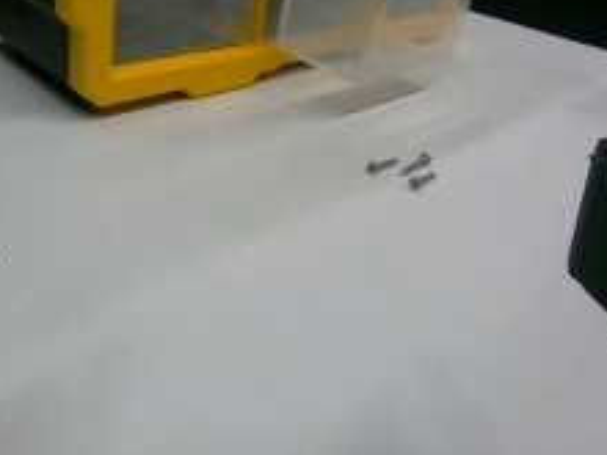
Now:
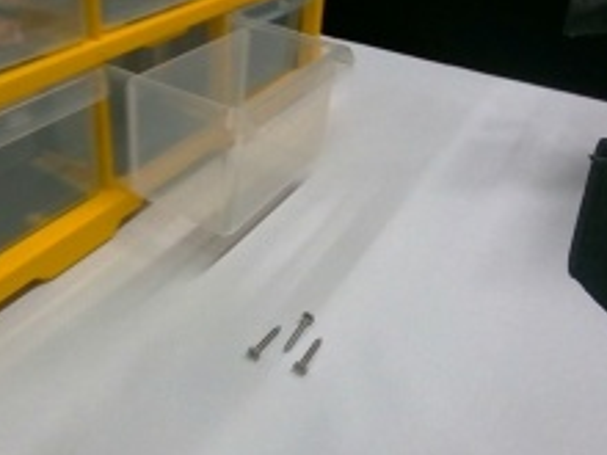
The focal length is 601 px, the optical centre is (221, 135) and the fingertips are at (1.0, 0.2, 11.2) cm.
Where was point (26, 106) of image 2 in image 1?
out of view
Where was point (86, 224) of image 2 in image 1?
[231, 60]
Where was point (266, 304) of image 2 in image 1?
[386, 146]
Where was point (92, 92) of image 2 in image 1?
out of view
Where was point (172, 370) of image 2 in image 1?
[296, 164]
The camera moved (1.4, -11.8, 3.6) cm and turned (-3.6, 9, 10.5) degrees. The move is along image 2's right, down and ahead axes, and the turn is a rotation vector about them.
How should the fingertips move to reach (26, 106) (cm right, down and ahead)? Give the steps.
Same point in image 1: out of view, so can't triangulate
Depth ≈ 28.7 cm
Right of the camera = (x − centre x) × depth / focal length = (26 − 221) × 28.7 / 601 = -9.3 cm
Down from the camera = (y − centre y) × depth / focal length = (106 − 135) × 28.7 / 601 = -1.4 cm
From the fingertips = (right, down, depth) − fingertips = (-9.3, -1.4, 28.7) − (1.0, 0.2, 11.2) = (-10.3, -1.6, 17.5) cm
Is that point where the fingertips would close? no
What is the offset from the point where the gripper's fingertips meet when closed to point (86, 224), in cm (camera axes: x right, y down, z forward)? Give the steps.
Same point in image 1: (231, 60)
Lens distortion: small
Without the rotation = (231, 60) rotated by (3.6, -9, -10.5) degrees = (118, 29)
Shift in y = 29 − 224 = -195 px
Pixels from centre = 29 − 135 = -106 px
Depth = (focal length × move down − pixels from centre × move ahead) / shift = (601 × (-11.8) − (-106) × 3.6) / (-195) = (-7091.8 − (-381.6)) / (-195) = -6710.2 / (-195) = 34.4 cm
Right of the camera = (x − centre x) × depth / focal length = (86 − 221) × 34.4 / 601 = -7.7 cm
Down from the camera = (y − centre y) × depth / focal length = (224 − 135) × 34.4 / 601 = 5.1 cm
From the fingertips = (right, down, depth) − fingertips = (-7.7, 5.1, 34.4) − (1.0, 0.2, 11.2) = (-8.7, 4.9, 23.2) cm
Is that point where the fingertips would close? no
